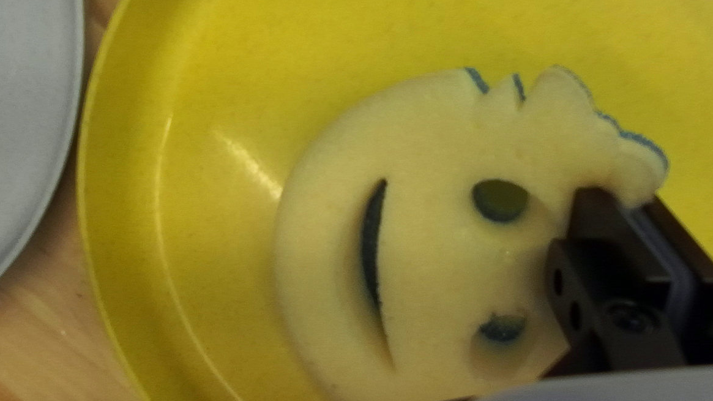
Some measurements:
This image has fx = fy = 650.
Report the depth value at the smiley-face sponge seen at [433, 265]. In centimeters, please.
The depth is 17.0 centimeters.
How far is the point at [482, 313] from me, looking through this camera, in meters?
Around 0.168 meters.
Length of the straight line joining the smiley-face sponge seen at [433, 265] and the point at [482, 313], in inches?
~0.7 inches
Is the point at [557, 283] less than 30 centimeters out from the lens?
Yes.
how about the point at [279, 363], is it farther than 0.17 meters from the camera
Yes.
